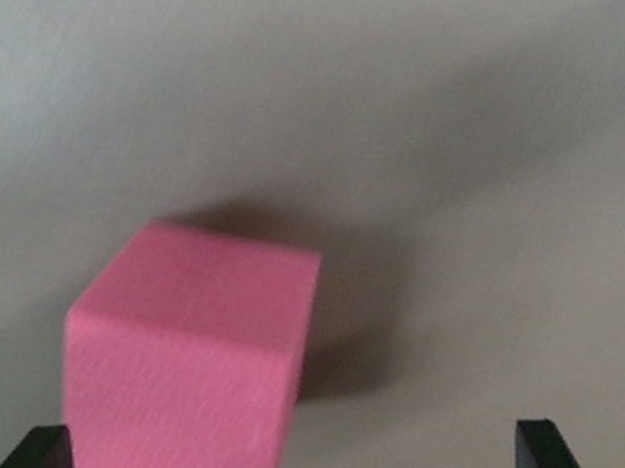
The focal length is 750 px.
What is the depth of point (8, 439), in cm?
28.3
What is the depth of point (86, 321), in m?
0.193
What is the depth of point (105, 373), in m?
0.196
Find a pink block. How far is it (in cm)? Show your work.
Location: (189, 331)
Opposite edges: (66, 350), (294, 396)
Size in pixels = √((294 - 66)² + (396 - 350)²) = 233 px
Actual size ≈ 6.1 cm
Depth = focal length × actual size / size in pixels = 750 × 6.1 / 233 = 19.6 cm
